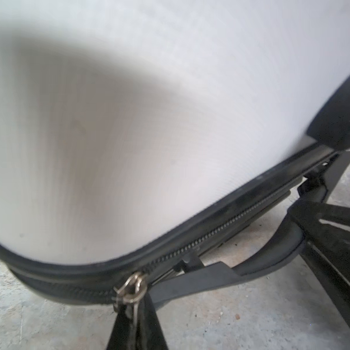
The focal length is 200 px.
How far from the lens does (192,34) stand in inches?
1.75

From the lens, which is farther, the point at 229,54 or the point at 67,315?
the point at 67,315

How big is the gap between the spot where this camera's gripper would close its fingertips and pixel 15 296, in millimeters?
125

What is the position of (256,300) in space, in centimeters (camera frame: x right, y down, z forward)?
(6.5, 9.6, 17.3)

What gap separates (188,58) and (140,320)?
7.7 cm

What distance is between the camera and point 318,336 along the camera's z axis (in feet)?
0.548

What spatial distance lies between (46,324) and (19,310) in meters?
0.026

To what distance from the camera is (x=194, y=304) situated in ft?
0.526

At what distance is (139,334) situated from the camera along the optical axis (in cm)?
6.2

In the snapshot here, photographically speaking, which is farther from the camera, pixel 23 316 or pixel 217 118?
pixel 23 316

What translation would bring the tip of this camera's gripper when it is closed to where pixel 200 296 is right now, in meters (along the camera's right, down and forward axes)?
(0.041, 0.039, 0.076)

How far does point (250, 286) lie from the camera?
7.07 inches

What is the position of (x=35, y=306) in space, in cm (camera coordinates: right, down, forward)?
(-11.1, 9.9, 13.3)

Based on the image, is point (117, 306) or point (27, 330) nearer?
point (117, 306)

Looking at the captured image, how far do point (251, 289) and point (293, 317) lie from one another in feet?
0.104

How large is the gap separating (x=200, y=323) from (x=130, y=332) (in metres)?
0.113

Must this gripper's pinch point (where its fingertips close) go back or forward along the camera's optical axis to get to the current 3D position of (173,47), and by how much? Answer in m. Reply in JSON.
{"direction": "back", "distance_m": 0.046}

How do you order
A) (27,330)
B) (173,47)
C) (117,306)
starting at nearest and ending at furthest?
(173,47)
(117,306)
(27,330)

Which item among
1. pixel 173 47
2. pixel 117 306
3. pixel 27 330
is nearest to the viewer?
pixel 173 47

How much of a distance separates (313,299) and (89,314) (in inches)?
7.22

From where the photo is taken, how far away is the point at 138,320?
2.63 inches

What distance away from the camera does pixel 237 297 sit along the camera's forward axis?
17.2 centimetres

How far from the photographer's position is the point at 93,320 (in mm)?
137

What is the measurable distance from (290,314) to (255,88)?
18.3 centimetres

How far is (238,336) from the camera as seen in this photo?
153 mm

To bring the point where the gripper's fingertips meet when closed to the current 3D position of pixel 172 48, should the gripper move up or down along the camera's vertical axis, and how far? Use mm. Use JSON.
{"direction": "up", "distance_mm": 80}

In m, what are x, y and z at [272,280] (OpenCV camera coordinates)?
(0.082, 0.086, 0.187)
